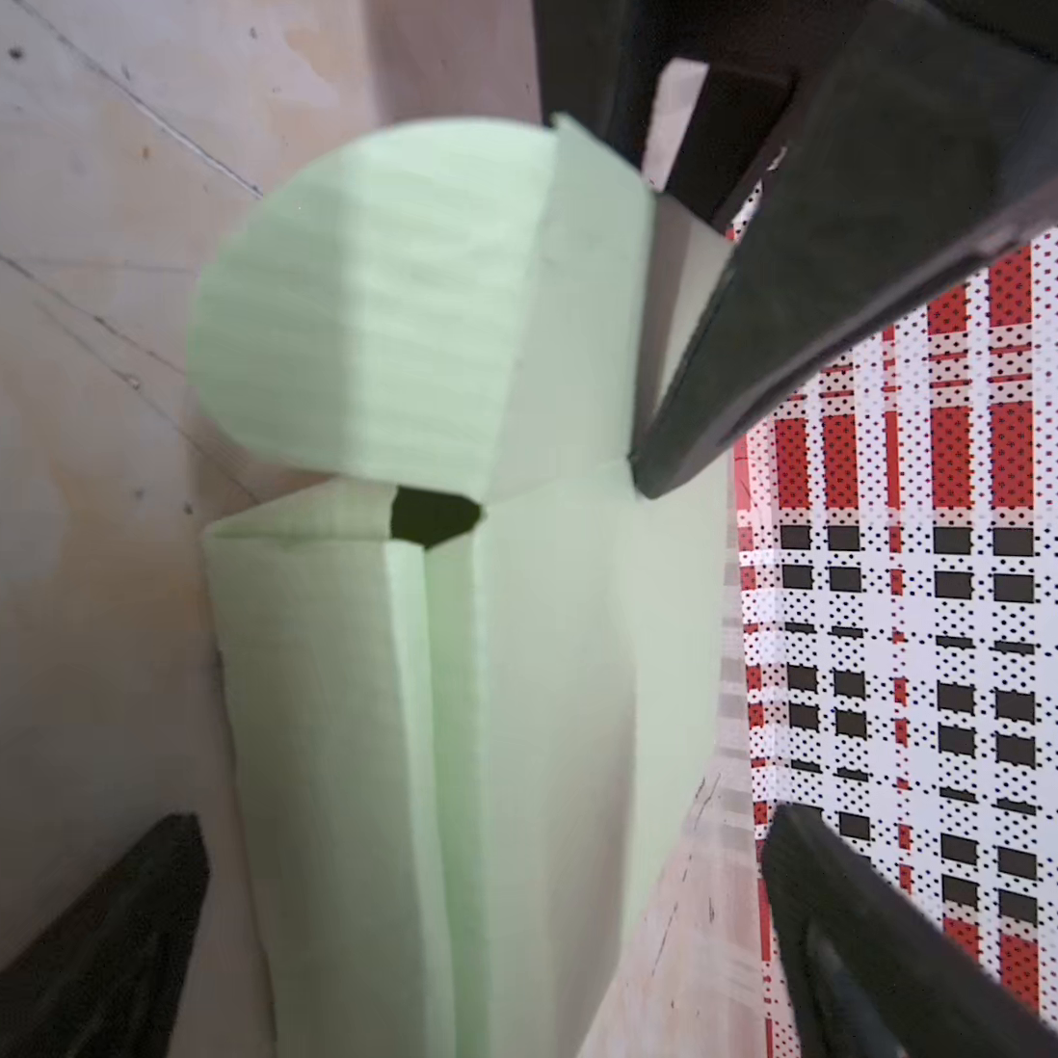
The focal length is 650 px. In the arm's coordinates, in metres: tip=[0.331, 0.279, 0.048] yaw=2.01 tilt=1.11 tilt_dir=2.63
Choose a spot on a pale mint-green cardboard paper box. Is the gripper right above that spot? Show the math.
Pale mint-green cardboard paper box: at (460, 358)
Going straight down, the gripper lands at: (279, 802)
Error right in the image ≈ -0.029 m (measured parallel to the ground, though from here the point appears right of the landing spot)
Error up in the image ≈ 0.060 m
Image right, in the arm's axes = (cos(yaw), sin(yaw)) = (cos(2.01), sin(2.01)) = (-0.425, 0.905)
Image up, in the arm's axes = (-sin(yaw), cos(yaw)) = (-0.905, -0.425)
Move = error right × image right + error up × image up = -0.029 × (-0.425, 0.905) + 0.060 × (-0.905, -0.425) = (-0.042, -0.052) m
Goal = tip + move = (0.331, 0.279) + (-0.042, -0.052) = (0.289, 0.227) m
Distance to move = √((-0.042)² + (-0.052)²) = 0.067 m
Lined up (within 0.02 m)? 0.067 ≥ 0.02, so no
